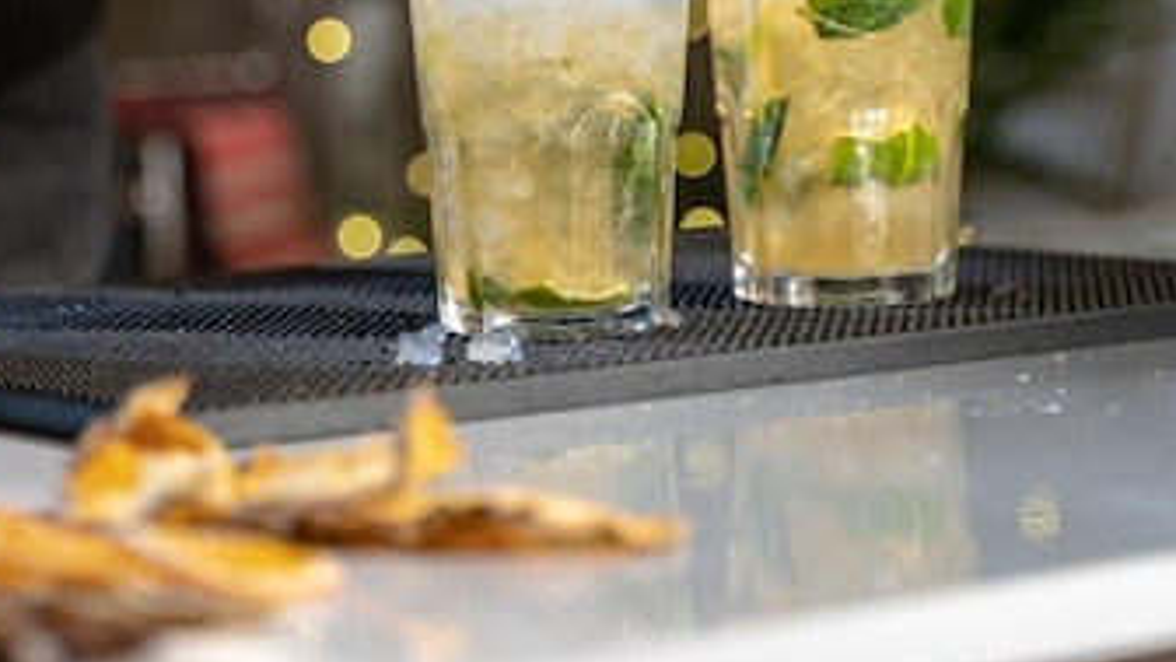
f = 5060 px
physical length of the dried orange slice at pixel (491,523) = 0.08 m
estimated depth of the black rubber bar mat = 1.49 m
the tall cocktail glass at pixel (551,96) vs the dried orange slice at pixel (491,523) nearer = the dried orange slice
